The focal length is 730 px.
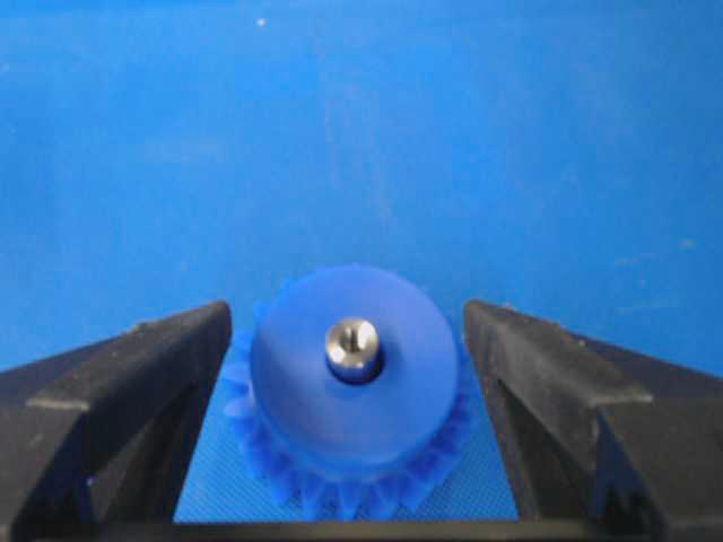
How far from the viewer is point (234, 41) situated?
0.870 ft

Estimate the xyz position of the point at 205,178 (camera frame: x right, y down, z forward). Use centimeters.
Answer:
(-4.9, -3.3, 23.7)

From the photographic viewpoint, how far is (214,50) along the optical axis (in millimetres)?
263

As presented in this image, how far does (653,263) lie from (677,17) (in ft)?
0.371

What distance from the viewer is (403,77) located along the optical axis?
26.1 cm

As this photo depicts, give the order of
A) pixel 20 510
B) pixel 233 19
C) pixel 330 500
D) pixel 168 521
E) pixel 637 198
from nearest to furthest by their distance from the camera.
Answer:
pixel 20 510
pixel 168 521
pixel 330 500
pixel 637 198
pixel 233 19

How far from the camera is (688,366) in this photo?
0.216m

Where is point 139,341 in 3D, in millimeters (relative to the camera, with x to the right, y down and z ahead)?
(-36, 10, 123)

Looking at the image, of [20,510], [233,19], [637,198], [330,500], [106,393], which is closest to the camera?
[20,510]

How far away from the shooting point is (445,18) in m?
0.276

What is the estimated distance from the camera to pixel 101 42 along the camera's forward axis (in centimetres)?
26.2

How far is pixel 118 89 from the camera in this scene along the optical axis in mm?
252

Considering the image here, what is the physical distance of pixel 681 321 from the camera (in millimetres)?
223

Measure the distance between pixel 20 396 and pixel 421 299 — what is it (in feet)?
0.316

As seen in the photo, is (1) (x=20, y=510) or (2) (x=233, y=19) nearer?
(1) (x=20, y=510)

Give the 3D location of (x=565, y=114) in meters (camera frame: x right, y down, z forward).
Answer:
(0.073, -0.059, 0.258)

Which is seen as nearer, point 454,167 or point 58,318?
point 58,318

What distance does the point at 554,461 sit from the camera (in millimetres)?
123

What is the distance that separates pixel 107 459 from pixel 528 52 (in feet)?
0.737

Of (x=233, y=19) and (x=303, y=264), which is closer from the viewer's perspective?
(x=303, y=264)

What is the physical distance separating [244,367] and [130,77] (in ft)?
0.431

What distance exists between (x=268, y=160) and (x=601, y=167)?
0.112 m

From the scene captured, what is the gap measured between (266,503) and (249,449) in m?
0.026
